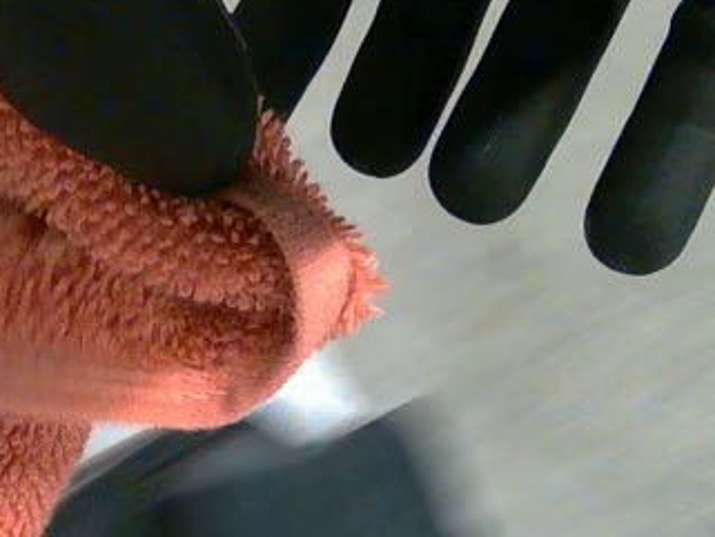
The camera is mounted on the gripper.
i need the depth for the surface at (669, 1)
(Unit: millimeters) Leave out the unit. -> 522
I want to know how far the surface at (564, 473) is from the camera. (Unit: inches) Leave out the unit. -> 24.1
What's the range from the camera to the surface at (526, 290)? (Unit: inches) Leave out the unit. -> 23.3
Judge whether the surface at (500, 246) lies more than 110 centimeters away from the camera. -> No.
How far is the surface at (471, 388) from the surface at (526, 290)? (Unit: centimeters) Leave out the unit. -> 8.3
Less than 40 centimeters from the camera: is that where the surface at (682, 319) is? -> No.
